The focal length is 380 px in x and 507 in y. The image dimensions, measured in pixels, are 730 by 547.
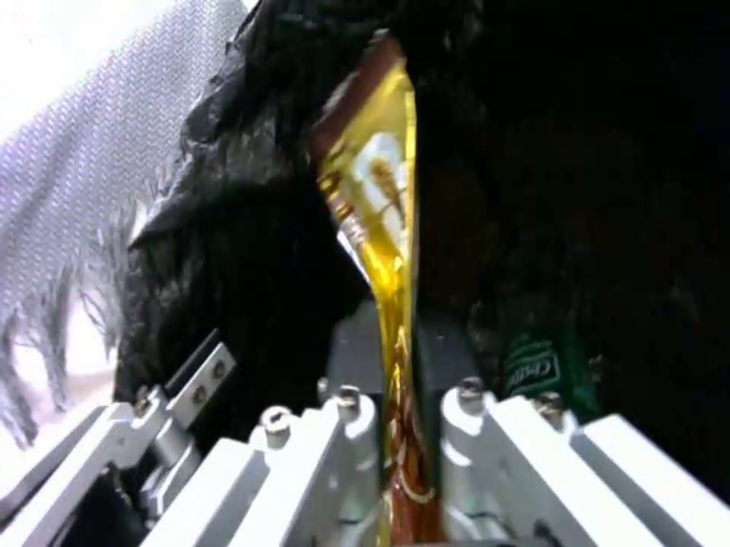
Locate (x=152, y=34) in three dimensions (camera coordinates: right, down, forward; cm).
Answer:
(-24.8, -20.6, 43.4)

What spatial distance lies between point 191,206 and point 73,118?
371 millimetres

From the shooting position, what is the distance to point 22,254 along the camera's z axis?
37.9 cm

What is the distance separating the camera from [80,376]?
0.399m

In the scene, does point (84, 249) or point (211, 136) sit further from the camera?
point (84, 249)

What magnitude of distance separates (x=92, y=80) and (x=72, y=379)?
24.6 cm

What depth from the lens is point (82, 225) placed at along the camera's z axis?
399 mm

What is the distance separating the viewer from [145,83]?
42.6 centimetres

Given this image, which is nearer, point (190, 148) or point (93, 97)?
point (190, 148)

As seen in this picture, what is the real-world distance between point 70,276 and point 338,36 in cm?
40.7

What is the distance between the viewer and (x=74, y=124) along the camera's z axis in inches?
15.73

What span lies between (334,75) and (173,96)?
0.377 meters

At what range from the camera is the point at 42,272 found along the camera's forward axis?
0.386 meters

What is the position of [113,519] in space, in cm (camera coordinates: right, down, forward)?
(-7.8, 5.8, 11.6)

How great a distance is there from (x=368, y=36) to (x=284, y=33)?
1.22 inches

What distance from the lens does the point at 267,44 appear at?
0.456 ft

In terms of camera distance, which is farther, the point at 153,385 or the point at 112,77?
the point at 112,77

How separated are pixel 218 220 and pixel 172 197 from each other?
18mm

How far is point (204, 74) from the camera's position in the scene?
0.445 meters

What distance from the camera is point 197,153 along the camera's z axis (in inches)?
5.63

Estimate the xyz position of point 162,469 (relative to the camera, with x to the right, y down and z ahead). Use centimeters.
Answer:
(-7.2, 5.3, 13.2)
